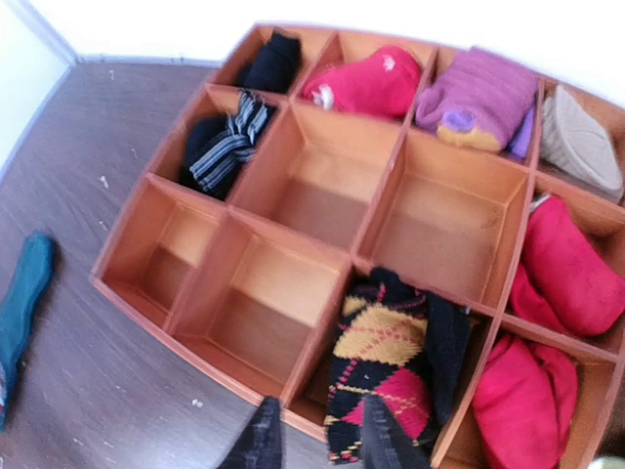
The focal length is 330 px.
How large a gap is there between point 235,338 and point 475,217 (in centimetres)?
18.3

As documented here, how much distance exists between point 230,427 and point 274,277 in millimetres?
113

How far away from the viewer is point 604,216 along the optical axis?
0.499 feet

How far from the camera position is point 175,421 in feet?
0.69

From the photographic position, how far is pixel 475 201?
21.0cm

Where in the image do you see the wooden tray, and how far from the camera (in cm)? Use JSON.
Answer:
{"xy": [322, 322], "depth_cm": 16.4}

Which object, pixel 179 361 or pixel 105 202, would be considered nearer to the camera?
pixel 179 361

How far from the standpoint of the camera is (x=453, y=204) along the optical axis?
21.3cm

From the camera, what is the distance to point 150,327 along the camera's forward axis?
185 millimetres

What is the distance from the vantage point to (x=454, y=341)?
5.51 inches

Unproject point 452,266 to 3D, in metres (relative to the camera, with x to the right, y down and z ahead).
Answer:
(0.087, 0.022, 0.200)

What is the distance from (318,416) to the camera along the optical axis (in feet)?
0.53

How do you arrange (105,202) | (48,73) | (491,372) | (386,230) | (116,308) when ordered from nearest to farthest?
(491,372) < (386,230) < (116,308) < (105,202) < (48,73)

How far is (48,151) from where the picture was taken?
37.8 cm

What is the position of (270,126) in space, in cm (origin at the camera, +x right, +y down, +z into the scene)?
(-3.3, -7.3, 22.2)

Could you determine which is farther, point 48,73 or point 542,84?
point 48,73

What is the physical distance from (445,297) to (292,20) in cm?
26.4

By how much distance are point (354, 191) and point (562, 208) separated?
140 mm
